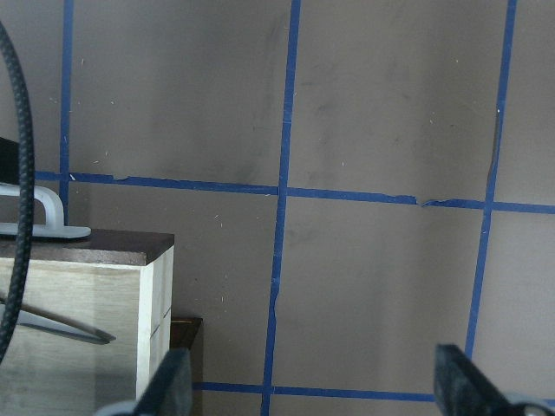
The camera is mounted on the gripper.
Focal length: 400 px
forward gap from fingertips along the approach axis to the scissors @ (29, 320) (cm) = 16
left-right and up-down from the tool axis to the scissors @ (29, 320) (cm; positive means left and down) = [+22, +5]
